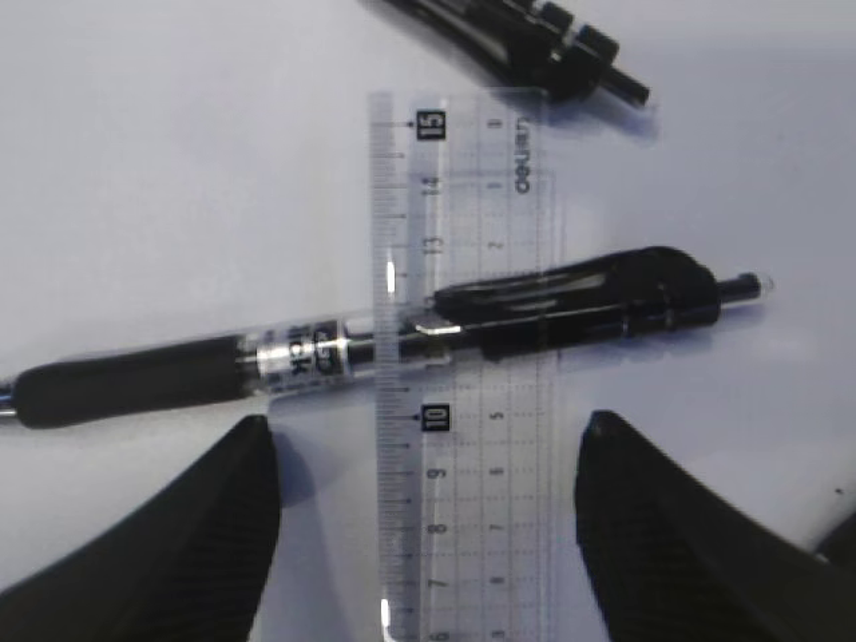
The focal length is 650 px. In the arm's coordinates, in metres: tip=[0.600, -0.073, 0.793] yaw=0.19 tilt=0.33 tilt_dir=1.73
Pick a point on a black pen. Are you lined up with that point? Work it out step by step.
Black pen: pixel (162, 376)
Where the gripper would land: (423, 428)
Offset right in the picture ≈ -0.046 m
Offset up in the picture ≈ 0.011 m
Picture right, in the arm's axes = (cos(yaw), sin(yaw)) = (cos(0.19), sin(0.19)) = (0.982, 0.189)
Picture up, in the arm's axes = (-sin(yaw), cos(yaw)) = (-0.189, 0.982)
Move = offset right × picture right + offset up × picture up = -0.046 × (0.982, 0.189) + 0.011 × (-0.189, 0.982) = (-0.047, 0.002) m
Goal = tip + move = (0.600, -0.073) + (-0.047, 0.002) = (0.553, -0.071) m
Length of the move = √((-0.047)² + 0.002²) = 0.047 m
Lined up (within 0.02 m)? 0.047 ≥ 0.02, so no
